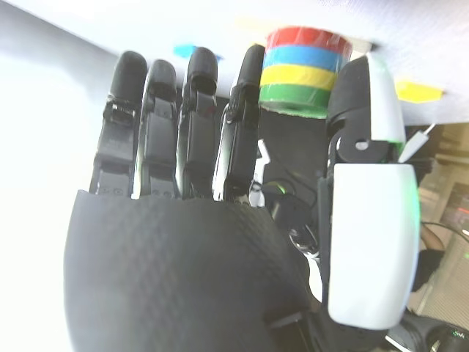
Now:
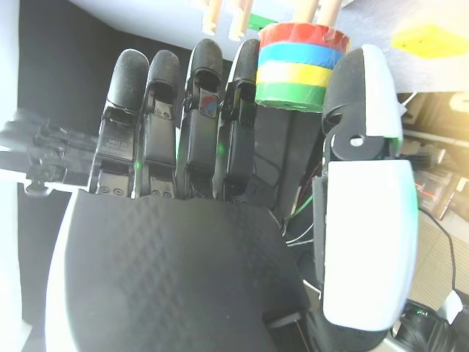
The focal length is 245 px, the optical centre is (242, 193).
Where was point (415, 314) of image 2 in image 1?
[451, 335]
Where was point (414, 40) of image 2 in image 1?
[400, 91]
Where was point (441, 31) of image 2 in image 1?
[418, 85]
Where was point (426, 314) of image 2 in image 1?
[461, 335]
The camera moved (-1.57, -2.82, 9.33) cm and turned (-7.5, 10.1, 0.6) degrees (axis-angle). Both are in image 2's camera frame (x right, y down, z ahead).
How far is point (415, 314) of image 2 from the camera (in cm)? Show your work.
Same point in image 1: (451, 335)
Lens distortion: too large to triangulate
Estimated depth ≈ 48.5 cm
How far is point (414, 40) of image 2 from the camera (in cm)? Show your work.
Same point in image 1: (400, 91)
Lens distortion: too large to triangulate
Estimated depth ≈ 21.9 cm
